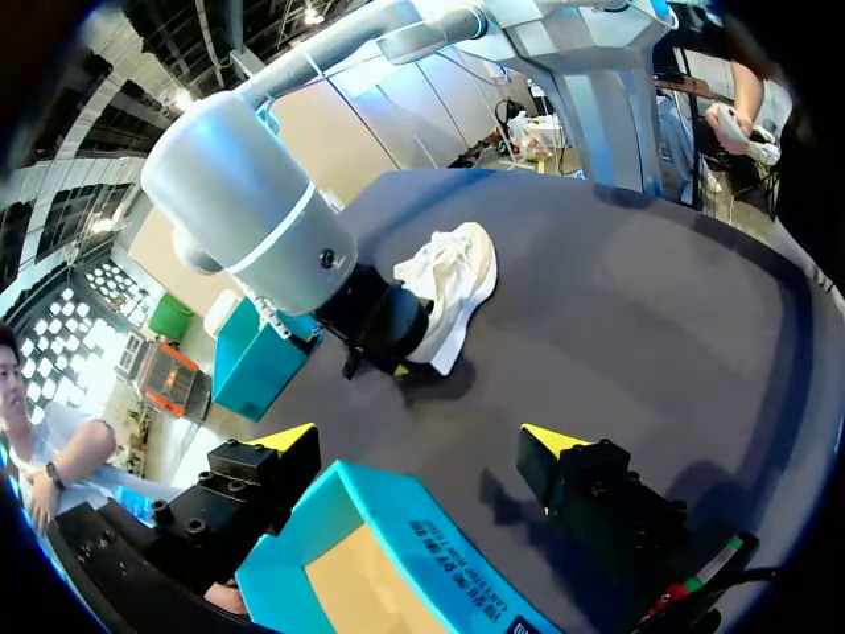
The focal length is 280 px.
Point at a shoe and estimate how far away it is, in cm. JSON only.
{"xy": [453, 271], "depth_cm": 38.1}
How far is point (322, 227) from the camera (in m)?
0.190
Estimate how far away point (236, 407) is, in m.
0.560
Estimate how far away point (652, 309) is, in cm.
27.9
